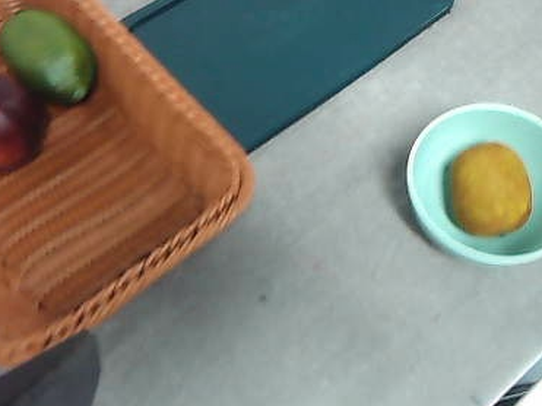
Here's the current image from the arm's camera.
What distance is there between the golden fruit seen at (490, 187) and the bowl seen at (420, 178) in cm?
5.3 centimeters.
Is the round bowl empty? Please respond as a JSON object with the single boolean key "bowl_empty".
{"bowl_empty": false}
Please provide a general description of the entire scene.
An orange-brown woven basket on the left holds a green oval item and a dark red rounded item, both partly cut off by the edge of the photo. On the right, a light turquoise bowl contains a yellowish-brown oval item. A flat, dark teal object lies behind the basket on the grey surface.
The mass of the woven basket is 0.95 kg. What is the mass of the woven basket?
The mass of the woven basket is 0.95 kg.
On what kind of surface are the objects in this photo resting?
The objects are resting on a flat, light grey surface.
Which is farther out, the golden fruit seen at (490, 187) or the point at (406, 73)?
The point at (406, 73).
